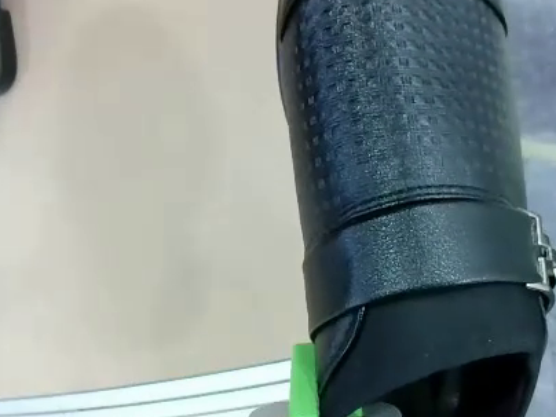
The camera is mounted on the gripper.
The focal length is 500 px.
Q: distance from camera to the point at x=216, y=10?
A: About 35.7cm
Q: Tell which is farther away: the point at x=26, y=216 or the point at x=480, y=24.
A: The point at x=26, y=216
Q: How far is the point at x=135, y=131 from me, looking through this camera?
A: About 38.9cm
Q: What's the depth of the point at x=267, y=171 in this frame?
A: About 38.4cm
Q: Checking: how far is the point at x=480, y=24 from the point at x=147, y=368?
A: About 42.3cm
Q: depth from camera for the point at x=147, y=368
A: About 44.6cm
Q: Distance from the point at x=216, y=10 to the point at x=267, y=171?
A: About 13.1cm
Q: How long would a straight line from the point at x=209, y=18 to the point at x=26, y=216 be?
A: About 24.2cm
